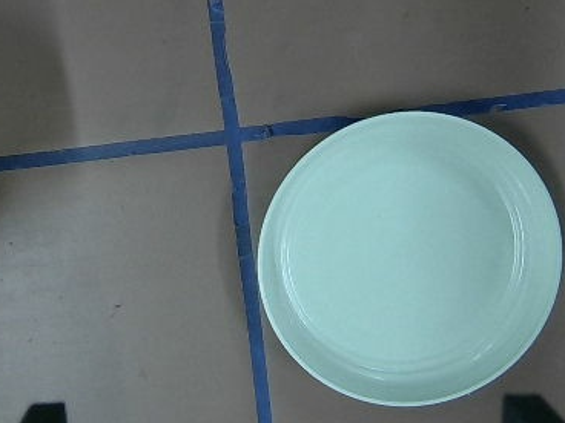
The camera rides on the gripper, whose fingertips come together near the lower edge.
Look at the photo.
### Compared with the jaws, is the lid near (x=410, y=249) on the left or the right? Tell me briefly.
The lid near (x=410, y=249) lies to the gripper's right.

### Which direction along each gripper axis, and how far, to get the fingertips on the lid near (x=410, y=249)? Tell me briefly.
You'd move 113 millimetres right, 43 millimetres down and 329 millimetres forward.

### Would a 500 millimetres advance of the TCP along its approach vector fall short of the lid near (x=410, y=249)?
nope

